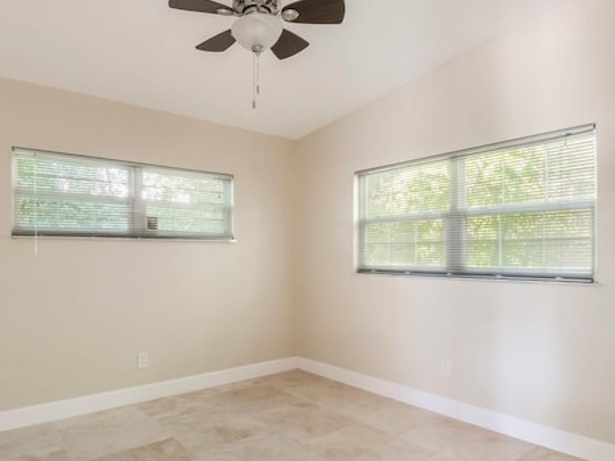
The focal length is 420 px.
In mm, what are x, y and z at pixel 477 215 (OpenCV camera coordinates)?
(1293, -109, 3437)

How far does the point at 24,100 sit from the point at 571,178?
12.8ft

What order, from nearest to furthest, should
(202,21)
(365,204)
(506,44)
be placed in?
(202,21) → (506,44) → (365,204)

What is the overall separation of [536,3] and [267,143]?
8.49 ft

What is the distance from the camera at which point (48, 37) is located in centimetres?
267

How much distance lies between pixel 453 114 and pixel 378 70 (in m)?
0.69

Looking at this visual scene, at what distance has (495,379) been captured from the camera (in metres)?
3.21

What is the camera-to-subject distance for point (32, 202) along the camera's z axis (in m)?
3.07

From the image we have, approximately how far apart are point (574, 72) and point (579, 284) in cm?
135

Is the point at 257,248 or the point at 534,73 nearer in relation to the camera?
the point at 534,73

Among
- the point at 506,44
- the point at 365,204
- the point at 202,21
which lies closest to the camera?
the point at 202,21

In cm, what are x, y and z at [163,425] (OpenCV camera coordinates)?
(-108, 147, 302)

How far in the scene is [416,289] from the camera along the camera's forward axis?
372cm

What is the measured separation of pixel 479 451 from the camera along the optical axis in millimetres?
2828

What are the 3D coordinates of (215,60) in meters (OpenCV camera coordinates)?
(-0.70, -1.27, 3.19)

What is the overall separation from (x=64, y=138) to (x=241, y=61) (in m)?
1.53

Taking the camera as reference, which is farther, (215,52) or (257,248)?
(257,248)

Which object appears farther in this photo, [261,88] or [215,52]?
[261,88]

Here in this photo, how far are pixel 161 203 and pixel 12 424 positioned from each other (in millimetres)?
2086

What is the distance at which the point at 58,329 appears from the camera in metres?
3.12

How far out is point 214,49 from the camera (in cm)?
260

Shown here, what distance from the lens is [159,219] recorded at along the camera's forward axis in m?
3.77

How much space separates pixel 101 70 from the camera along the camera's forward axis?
3.09m
